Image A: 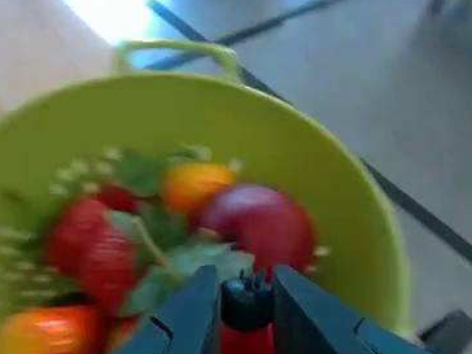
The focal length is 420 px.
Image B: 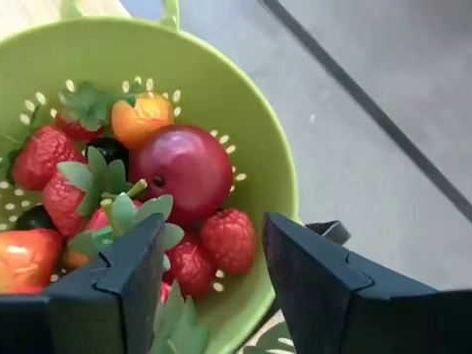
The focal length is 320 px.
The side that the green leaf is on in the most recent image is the left.
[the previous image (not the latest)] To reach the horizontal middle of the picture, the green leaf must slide right.
